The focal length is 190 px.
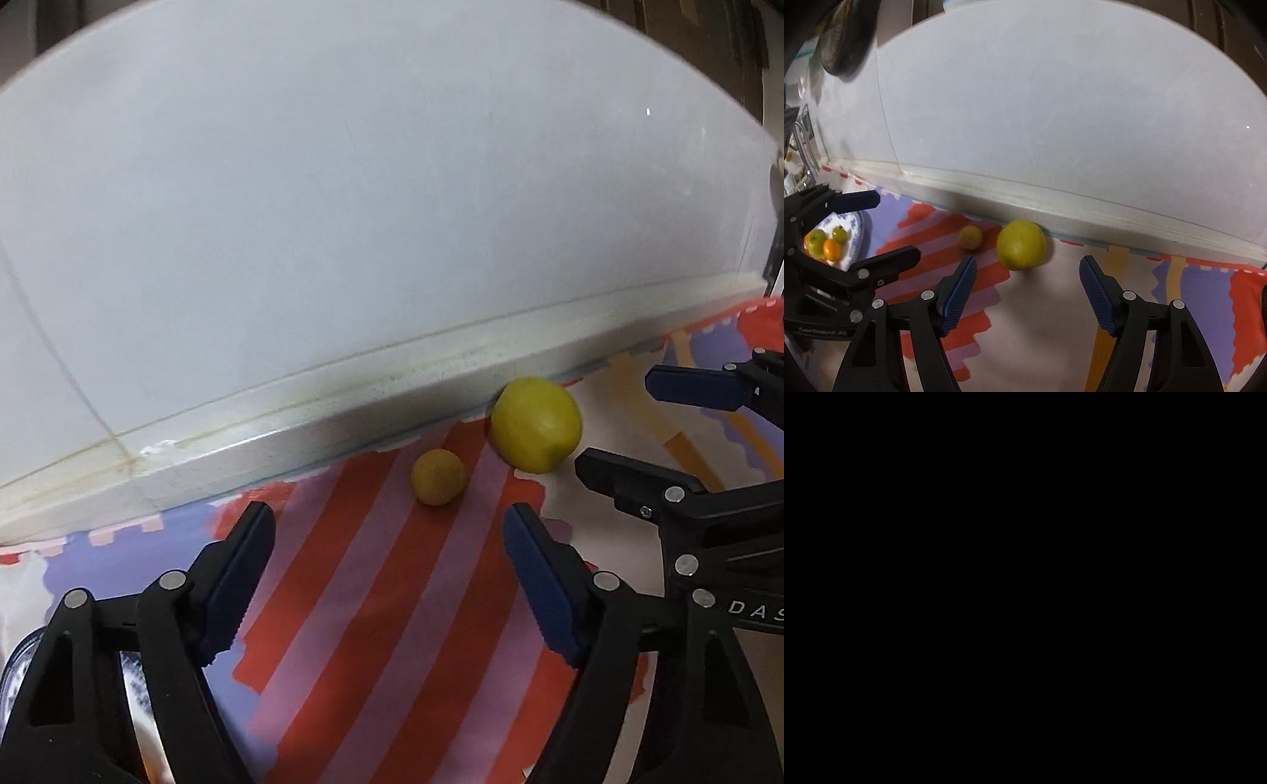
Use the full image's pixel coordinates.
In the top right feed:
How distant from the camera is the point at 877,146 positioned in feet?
0.721

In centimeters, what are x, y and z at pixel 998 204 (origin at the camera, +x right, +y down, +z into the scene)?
(-3.3, -0.3, 20.2)

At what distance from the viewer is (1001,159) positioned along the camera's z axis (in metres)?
0.179

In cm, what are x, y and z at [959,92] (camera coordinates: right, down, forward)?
(-6.3, -10.6, 13.9)

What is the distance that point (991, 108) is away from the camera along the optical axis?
0.144m

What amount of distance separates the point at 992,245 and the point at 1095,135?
153 millimetres

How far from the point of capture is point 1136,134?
0.122 m

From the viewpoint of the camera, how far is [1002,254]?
16.5cm

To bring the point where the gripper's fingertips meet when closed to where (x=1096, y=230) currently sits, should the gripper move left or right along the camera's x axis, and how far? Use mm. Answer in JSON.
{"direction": "right", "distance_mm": 69}

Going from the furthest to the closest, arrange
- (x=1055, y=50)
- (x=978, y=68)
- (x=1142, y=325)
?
(x=978, y=68) > (x=1055, y=50) > (x=1142, y=325)

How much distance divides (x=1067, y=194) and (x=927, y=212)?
18.8 centimetres

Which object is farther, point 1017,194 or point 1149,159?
point 1017,194

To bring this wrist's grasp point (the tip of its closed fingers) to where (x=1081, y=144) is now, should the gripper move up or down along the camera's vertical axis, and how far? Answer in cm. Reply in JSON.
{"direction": "up", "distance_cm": 8.9}

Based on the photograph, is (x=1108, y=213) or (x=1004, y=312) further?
(x=1108, y=213)

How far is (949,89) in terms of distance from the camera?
0.137 meters

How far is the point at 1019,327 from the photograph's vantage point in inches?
5.58

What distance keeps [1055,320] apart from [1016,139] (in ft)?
0.556

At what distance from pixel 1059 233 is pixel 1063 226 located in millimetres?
13

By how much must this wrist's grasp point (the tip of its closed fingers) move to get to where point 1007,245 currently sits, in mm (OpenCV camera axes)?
(-20, -3, 34)

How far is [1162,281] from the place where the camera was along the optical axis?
0.163m

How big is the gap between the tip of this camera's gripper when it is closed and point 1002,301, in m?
0.066

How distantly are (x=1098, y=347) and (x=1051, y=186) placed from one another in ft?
0.540

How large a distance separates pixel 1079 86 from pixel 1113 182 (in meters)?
0.091

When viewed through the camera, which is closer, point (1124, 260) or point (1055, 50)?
point (1055, 50)

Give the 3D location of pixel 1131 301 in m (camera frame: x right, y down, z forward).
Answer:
(0.046, 0.042, 0.066)

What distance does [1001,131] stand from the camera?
158 mm

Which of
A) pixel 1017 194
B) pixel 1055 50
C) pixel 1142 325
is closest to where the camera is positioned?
pixel 1142 325
